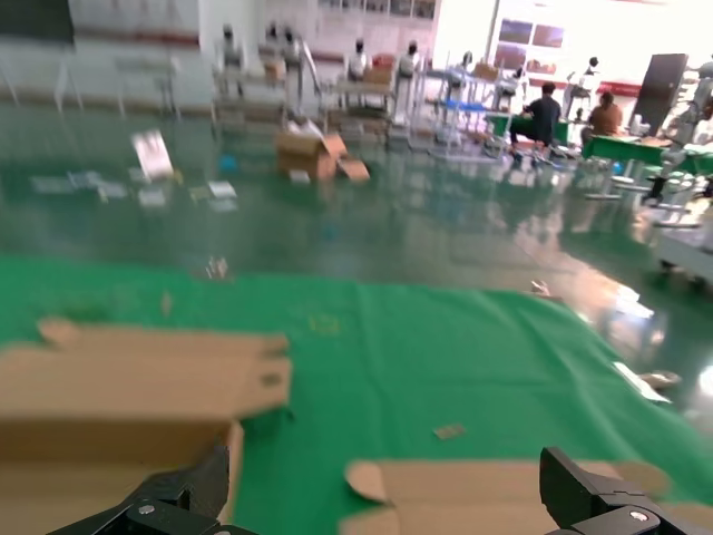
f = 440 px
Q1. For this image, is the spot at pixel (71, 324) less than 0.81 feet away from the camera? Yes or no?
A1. No.

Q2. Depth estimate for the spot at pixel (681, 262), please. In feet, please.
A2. Roughly 9.8 feet.

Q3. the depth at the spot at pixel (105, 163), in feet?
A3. Roughly 13.7 feet.

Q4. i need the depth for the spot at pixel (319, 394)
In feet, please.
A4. Roughly 1.7 feet.

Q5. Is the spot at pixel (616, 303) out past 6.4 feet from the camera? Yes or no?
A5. Yes.

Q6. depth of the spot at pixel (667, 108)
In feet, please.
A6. Roughly 16.4 feet.

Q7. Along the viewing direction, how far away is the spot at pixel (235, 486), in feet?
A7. Roughly 1.2 feet.

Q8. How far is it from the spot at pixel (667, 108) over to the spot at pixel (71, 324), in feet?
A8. Roughly 20.5 feet.

